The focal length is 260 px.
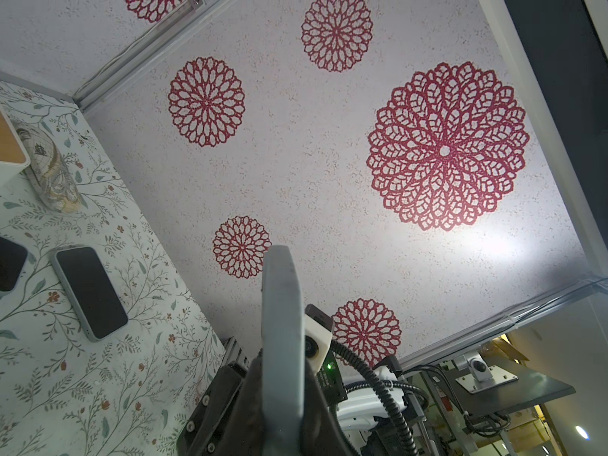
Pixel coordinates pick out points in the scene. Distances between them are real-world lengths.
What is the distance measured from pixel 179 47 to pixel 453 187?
77.6 cm

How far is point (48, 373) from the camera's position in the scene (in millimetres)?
297

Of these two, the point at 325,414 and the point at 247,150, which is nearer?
the point at 325,414

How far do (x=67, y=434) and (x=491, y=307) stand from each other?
91.6 centimetres

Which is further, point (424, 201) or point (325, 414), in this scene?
point (424, 201)

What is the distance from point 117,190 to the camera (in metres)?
0.572

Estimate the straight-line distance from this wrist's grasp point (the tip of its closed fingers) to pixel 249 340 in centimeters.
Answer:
72.8

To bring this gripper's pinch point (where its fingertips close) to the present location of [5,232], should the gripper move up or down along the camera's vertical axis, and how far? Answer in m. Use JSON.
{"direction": "up", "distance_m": 0.043}

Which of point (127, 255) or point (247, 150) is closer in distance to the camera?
point (127, 255)

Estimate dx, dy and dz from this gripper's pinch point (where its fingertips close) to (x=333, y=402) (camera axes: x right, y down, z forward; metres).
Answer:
(0.016, -0.004, -0.023)

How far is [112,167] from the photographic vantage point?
0.590 m

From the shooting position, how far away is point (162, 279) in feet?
1.883

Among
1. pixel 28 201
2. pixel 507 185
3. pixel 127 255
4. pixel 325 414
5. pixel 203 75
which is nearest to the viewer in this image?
pixel 325 414

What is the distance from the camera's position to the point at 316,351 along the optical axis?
0.699 feet

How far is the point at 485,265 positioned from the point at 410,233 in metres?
0.216

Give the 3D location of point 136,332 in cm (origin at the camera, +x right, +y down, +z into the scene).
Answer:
(-30.8, 17.9, 44.5)

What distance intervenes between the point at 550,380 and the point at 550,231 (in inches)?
13.12

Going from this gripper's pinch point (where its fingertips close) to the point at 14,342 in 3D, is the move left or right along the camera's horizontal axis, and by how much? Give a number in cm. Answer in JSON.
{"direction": "left", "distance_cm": 34.1}

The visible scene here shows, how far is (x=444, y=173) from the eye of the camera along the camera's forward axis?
683mm

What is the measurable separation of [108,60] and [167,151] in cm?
23.4

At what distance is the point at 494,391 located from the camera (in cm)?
64.9

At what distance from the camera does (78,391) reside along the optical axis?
319 millimetres

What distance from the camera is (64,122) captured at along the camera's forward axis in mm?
515

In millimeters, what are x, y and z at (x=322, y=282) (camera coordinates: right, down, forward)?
(46, 144, 726)

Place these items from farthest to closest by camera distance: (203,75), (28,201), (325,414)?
(203,75), (28,201), (325,414)

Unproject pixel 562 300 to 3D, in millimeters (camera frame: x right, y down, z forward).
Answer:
(656, 172, 711)

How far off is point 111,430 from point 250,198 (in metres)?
0.503
